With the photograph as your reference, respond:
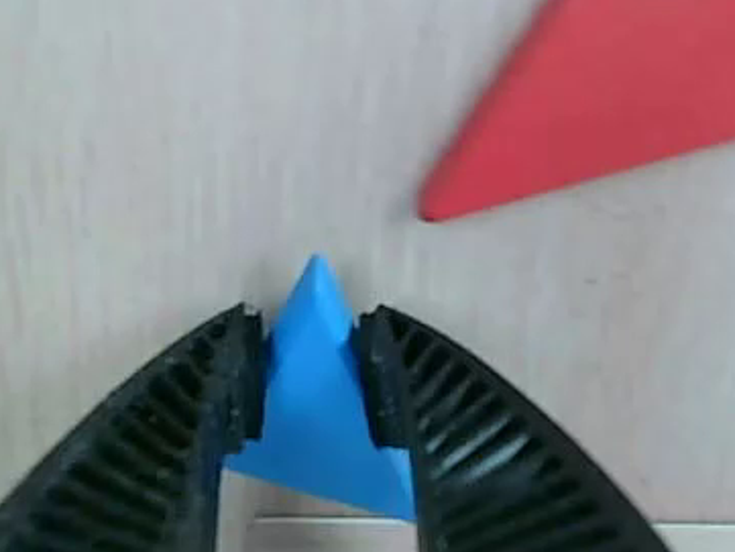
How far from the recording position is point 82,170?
12.2 centimetres

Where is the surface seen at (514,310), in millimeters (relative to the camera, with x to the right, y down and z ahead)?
(22, 5, 137)

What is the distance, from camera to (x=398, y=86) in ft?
0.396

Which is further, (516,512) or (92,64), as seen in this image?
(92,64)

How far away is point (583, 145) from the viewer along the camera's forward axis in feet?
0.397

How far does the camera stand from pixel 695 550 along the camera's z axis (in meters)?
0.154

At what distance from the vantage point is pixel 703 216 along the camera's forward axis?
13.3 cm

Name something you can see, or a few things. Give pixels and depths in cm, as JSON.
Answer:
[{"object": "light blue triangle", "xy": [314, 432], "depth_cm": 12.7}]

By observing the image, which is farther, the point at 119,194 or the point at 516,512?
the point at 119,194

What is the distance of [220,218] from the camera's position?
0.126 meters

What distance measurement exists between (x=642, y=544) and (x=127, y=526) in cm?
5.0

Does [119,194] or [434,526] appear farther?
[119,194]

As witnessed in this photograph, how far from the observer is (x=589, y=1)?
113mm

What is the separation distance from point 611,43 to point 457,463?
0.183 feet

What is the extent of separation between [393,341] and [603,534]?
0.040 meters

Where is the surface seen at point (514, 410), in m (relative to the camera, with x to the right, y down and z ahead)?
(0.017, 0.015, 0.107)

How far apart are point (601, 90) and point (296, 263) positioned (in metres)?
0.048

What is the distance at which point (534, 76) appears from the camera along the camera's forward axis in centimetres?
11.7
